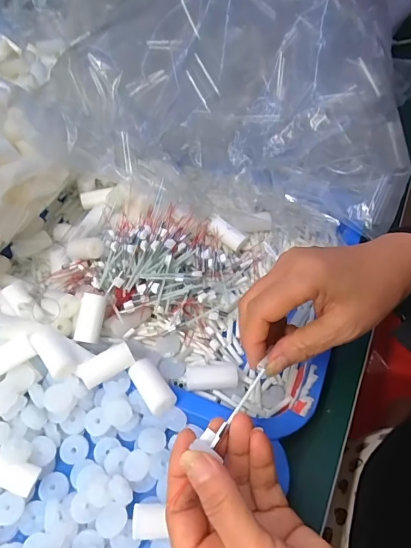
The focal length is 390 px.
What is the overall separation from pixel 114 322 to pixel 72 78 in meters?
0.271

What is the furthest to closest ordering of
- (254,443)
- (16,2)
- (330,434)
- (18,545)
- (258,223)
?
(16,2) > (258,223) > (330,434) > (18,545) > (254,443)

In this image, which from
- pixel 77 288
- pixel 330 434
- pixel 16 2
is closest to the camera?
pixel 330 434

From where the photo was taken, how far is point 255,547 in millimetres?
181

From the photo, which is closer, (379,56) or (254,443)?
(254,443)

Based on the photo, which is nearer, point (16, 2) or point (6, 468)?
point (6, 468)

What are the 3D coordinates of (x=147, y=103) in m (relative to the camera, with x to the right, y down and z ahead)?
(-0.064, -0.192, 0.441)

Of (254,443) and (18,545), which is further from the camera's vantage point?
(18,545)

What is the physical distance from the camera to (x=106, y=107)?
421 millimetres

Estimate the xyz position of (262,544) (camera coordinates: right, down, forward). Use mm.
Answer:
(27, 124, 182)

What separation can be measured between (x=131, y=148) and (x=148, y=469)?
30.6 cm

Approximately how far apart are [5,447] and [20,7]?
0.716 m

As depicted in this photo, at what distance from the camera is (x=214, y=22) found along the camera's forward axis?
42.3 cm

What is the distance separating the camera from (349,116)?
0.395 meters

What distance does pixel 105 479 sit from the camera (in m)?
0.287

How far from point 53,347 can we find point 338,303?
216mm

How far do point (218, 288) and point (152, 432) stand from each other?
5.53 inches

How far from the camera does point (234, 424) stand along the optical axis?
9.14 inches

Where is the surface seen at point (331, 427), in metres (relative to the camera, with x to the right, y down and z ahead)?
(0.104, 0.126, 0.322)

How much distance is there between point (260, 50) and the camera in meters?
0.450

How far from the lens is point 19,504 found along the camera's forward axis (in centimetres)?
29.0

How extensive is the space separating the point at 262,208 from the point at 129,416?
0.256 m

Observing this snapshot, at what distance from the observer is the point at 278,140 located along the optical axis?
1.317 feet
